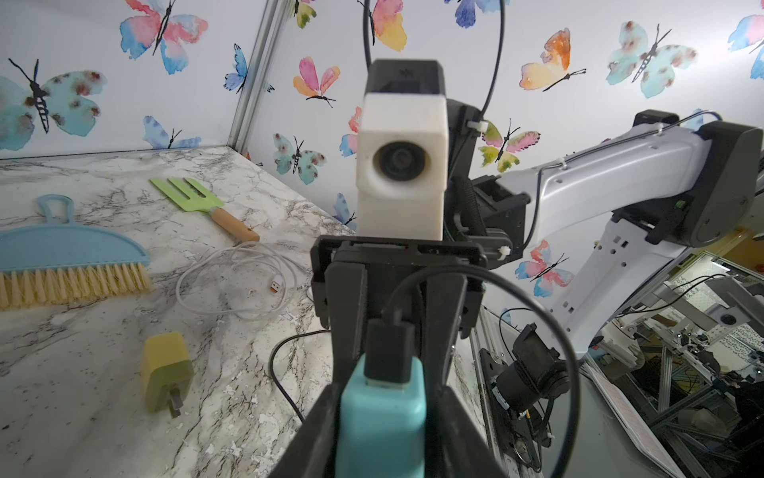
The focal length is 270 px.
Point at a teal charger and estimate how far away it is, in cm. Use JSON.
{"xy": [382, 418], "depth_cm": 7.0}
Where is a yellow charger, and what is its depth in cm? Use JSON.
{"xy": [165, 367], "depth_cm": 21.7}
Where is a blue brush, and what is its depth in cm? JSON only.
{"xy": [71, 257], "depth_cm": 27.4}
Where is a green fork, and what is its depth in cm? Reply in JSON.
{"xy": [195, 198], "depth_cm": 44.8}
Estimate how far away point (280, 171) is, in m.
0.752
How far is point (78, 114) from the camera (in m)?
0.390
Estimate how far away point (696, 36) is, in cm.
49.9
